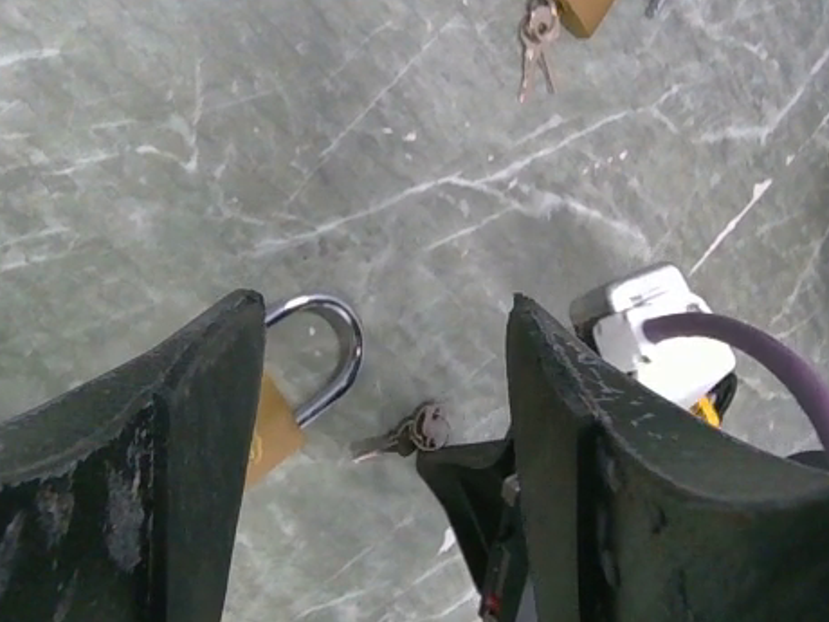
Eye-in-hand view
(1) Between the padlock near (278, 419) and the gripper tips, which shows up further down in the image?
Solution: In the image, the padlock near (278, 419) appears further down.
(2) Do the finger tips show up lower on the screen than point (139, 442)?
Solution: No.
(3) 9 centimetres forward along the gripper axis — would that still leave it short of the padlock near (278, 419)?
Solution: no
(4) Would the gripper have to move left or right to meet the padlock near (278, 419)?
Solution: That's left.
